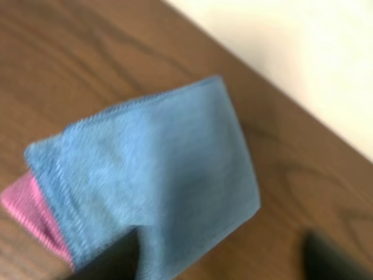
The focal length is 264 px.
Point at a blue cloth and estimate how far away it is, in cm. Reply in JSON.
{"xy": [154, 171], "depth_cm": 18.8}
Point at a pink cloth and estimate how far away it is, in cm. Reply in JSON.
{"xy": [27, 205], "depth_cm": 17.8}
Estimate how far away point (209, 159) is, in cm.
21.1
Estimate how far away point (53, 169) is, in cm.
17.1
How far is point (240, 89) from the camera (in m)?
0.343
